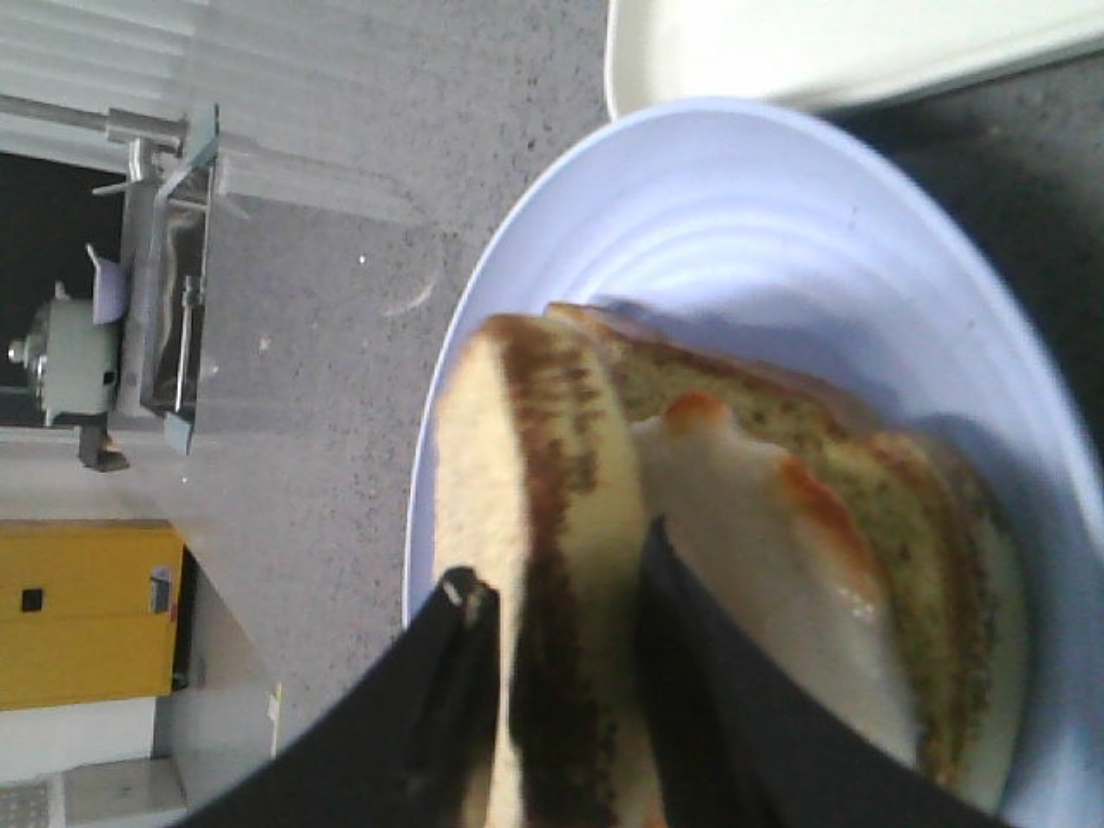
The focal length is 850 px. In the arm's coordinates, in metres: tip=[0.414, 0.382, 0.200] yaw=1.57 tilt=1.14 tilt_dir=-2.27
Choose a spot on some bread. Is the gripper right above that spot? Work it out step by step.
Bread: pixel (518, 449)
Going straight down, the gripper lands at: (764, 623)
Gap right in the picture ~ 0.002 m
Gap up in the picture ~ 0.024 m
Picture right, in the arm's axes = (cos(yaw), sin(yaw)) = (cos(1.57), sin(1.57)) = (0.001, 1.000)
Picture up, in the arm's axes = (-sin(yaw), cos(yaw)) = (-1.000, 0.001)
Move = gap right * picture right + gap up * picture up = 0.002 * (0.001, 1.000) + 0.024 * (-1.000, 0.001) = (-0.024, 0.002) m
Goal = tip + move = (0.414, 0.382) + (-0.024, 0.002) = (0.390, 0.384) m
Length of the move = sqrt((-0.024)**2 + 0.002**2) = 0.024 m
Lined up (within 0.02 m)? 0.024 >= 0.02, so no
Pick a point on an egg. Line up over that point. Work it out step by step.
Egg: pixel (759, 535)
Going straight down, the gripper lands at: (764, 623)
Gap right in the picture ~ -0.001 m
Gap up in the picture ~ 0.014 m
Picture right, in the arm's axes = (cos(yaw), sin(yaw)) = (cos(1.57), sin(1.57)) = (0.001, 1.000)
Picture up, in the arm's axes = (-sin(yaw), cos(yaw)) = (-1.000, 0.001)
Move = gap right * picture right + gap up * picture up = -0.001 * (0.001, 1.000) + 0.014 * (-1.000, 0.001) = (-0.014, -0.001) m
Goal = tip + move = (0.414, 0.382) + (-0.014, -0.001) = (0.400, 0.381) m
Length of the move = sqrt((-0.014)**2 + (-0.001)**2) = 0.014 m
Lined up already (within 0.02 m)? 0.014 < 0.02, so yes
